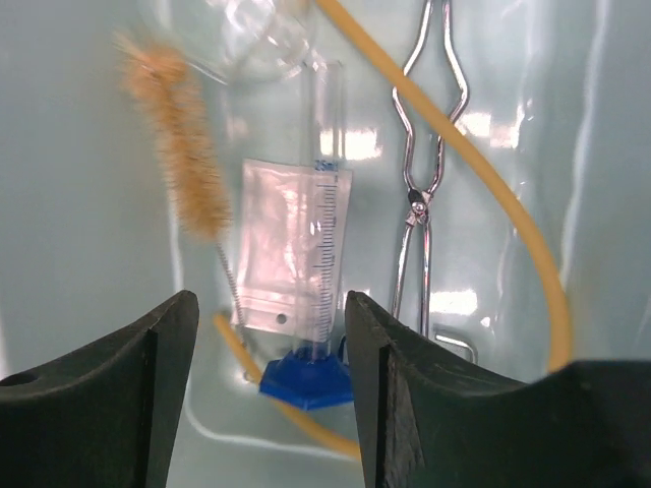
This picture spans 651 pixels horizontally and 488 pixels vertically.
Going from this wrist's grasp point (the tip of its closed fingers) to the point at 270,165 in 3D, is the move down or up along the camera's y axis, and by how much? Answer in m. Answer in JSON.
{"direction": "up", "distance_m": 0.062}

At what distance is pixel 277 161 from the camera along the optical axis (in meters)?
0.240

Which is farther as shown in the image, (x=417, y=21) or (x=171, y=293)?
(x=171, y=293)

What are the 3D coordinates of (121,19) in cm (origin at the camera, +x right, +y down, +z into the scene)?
(-11.5, -12.6, 23.9)

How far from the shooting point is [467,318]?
0.244 m

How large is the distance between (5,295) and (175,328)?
0.260 m

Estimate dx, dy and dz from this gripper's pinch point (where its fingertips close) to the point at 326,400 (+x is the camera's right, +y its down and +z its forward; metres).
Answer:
(0.019, 0.057, 0.066)

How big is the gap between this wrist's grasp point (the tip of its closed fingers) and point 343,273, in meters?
0.105

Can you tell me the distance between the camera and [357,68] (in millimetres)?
223

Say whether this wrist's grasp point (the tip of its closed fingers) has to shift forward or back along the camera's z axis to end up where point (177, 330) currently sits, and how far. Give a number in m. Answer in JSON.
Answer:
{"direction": "back", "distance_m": 0.027}

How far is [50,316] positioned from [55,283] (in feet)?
0.088

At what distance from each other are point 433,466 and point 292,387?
163mm

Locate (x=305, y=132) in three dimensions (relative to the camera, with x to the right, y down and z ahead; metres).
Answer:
(-0.011, -0.059, 0.234)

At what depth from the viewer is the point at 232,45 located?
0.229m

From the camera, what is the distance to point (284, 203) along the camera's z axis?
24.3 centimetres

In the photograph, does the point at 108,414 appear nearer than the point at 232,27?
Yes

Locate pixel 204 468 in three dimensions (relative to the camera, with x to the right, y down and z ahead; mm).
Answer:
(-86, 159, 303)

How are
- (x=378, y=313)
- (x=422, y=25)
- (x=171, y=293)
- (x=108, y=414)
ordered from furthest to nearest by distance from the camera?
(x=171, y=293) > (x=422, y=25) > (x=378, y=313) > (x=108, y=414)

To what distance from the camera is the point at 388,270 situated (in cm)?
24.4

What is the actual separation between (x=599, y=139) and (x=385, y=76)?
0.340 ft

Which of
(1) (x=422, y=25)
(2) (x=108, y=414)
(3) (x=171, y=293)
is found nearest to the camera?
(2) (x=108, y=414)

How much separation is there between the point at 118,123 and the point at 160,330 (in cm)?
19.5

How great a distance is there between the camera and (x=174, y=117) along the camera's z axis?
0.178m

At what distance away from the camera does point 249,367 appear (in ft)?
0.866

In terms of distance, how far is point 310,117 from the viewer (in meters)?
0.232

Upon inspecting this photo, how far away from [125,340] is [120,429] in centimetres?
2.3

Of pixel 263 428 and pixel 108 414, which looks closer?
pixel 108 414
